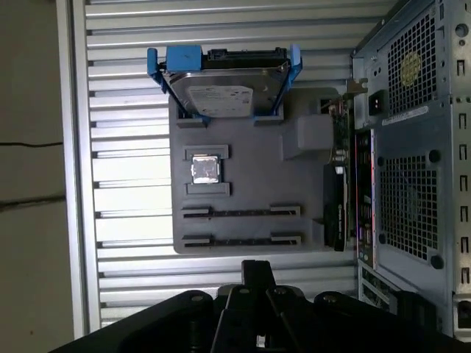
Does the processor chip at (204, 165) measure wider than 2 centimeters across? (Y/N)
Y
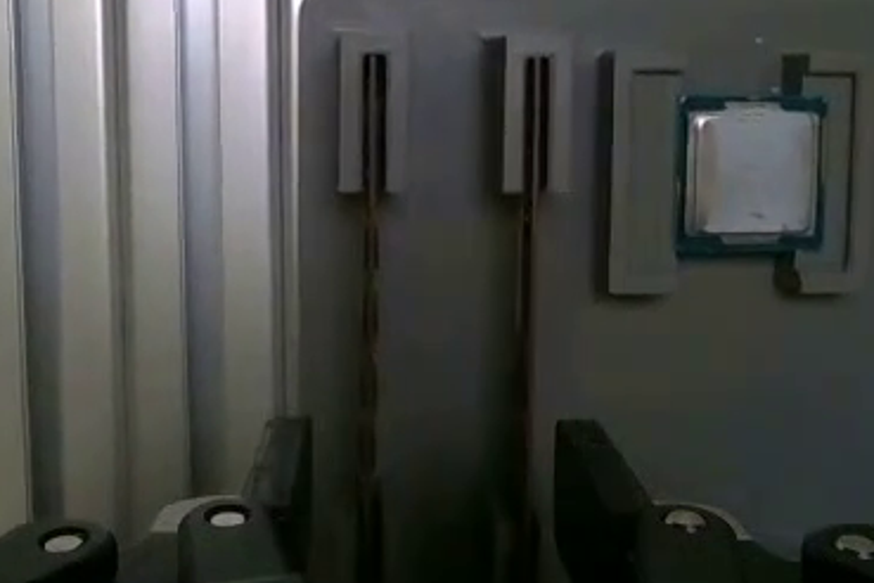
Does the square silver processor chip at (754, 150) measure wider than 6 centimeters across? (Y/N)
N
